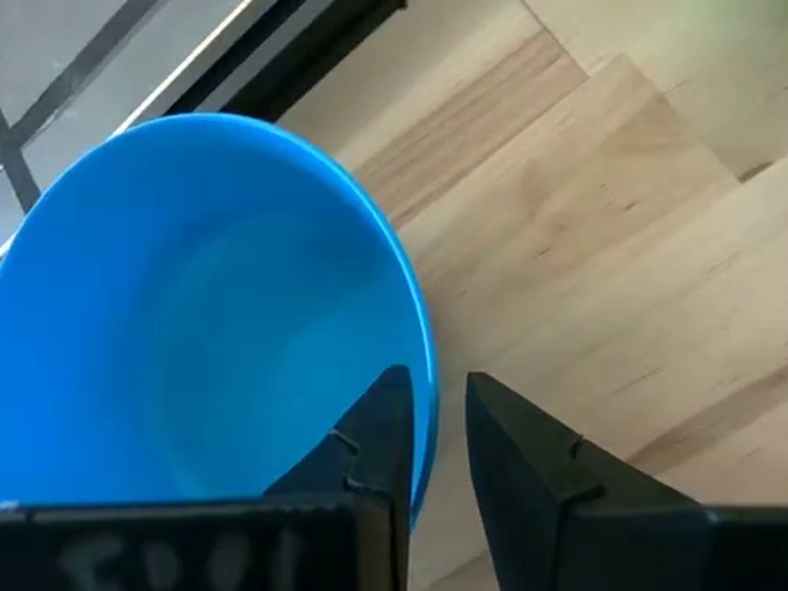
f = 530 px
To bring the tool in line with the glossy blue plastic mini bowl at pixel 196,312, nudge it left.
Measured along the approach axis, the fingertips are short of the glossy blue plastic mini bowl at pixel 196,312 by 0.05 meters.
